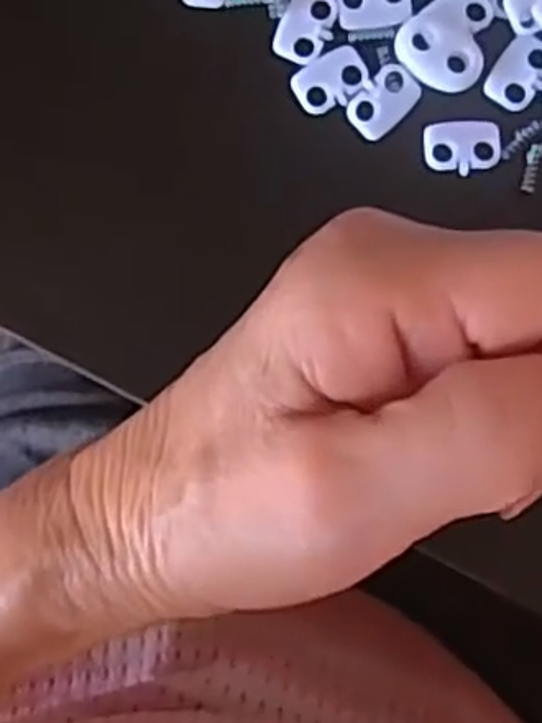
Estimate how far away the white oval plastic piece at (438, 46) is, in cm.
24.0
